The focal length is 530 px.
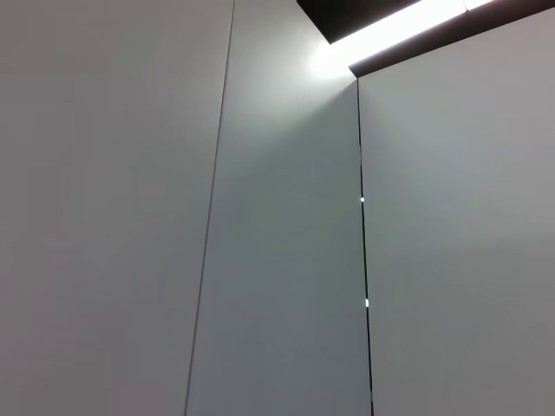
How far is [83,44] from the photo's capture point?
0.50 meters

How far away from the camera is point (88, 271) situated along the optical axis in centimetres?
45.3

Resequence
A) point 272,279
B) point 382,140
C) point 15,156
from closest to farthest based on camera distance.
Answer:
point 15,156 < point 272,279 < point 382,140

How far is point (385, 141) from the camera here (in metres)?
1.01

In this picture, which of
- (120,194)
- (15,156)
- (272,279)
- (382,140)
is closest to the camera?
(15,156)

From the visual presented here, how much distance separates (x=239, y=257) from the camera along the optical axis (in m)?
0.64

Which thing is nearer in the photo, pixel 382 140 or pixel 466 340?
pixel 466 340

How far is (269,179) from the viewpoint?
73.4 centimetres

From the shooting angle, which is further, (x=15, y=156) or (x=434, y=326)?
(x=434, y=326)

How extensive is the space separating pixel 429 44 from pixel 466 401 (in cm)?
225.6

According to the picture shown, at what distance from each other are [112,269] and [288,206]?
1.111ft

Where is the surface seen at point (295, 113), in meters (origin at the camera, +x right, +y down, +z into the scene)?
(0.037, -0.155, 0.841)

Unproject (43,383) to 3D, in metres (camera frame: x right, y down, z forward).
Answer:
(-0.171, 0.130, 0.400)

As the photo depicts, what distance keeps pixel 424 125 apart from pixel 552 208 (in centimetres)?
27.9

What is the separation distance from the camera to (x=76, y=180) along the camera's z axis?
1.517 feet

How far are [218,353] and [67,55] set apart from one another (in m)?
0.33

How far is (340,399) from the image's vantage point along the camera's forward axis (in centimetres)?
77.2

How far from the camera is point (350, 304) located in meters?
0.87

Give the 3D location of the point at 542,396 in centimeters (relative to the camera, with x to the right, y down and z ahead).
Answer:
(35.2, 24.3, 69.3)

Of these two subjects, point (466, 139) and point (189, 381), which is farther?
point (466, 139)

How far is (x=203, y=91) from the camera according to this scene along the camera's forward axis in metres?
0.64

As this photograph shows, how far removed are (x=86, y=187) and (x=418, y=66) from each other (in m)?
0.74

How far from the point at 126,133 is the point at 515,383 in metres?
0.60
